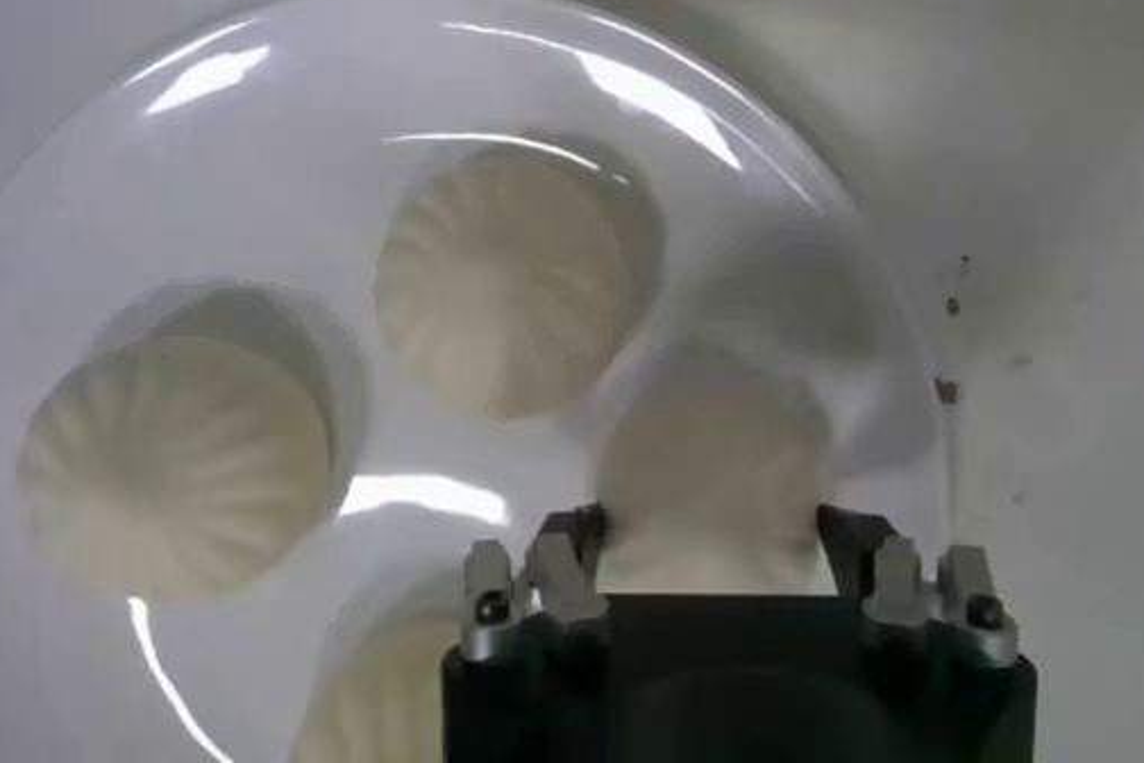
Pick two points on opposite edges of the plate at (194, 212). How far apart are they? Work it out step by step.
Physical size ≈ 18.5 cm
Edges: (272, 8), (453, 579)
Apparent size = √((453 − 272)² + (579 − 8)²) = 599 px
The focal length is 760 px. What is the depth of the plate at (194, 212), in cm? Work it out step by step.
Depth = focal length × physical size / apparent size = 760 × 18.5 / 599 = 23.5 cm
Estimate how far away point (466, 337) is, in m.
0.217
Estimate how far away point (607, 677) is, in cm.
13.8
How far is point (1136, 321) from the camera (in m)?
0.267
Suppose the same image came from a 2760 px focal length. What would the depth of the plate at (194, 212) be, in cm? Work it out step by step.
Depth = focal length × physical size / apparent size = 2760 × 18.5 / 599 = 85.2 cm
